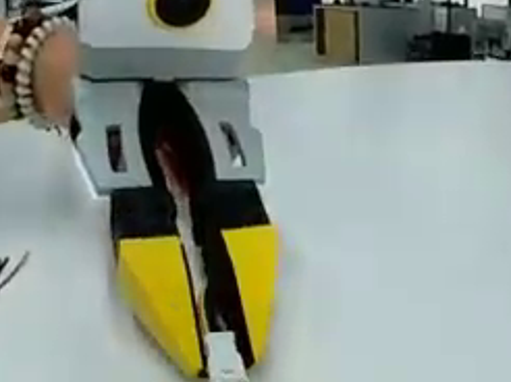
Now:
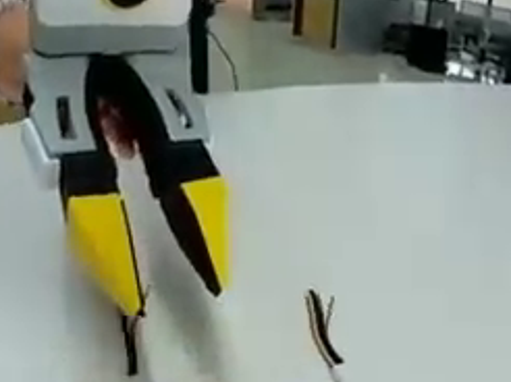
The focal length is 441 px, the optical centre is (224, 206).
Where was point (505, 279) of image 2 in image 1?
[500, 236]
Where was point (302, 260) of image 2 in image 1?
hidden
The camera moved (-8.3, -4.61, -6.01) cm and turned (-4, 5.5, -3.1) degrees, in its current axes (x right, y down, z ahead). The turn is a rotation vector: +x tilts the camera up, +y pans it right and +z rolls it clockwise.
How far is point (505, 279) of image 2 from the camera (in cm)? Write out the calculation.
In image 1: (500, 236)
Lens distortion: too large to triangulate
Depth: about 28.2 cm
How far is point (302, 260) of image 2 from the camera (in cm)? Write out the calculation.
In image 1: hidden, so can't triangulate
Depth: about 30.7 cm
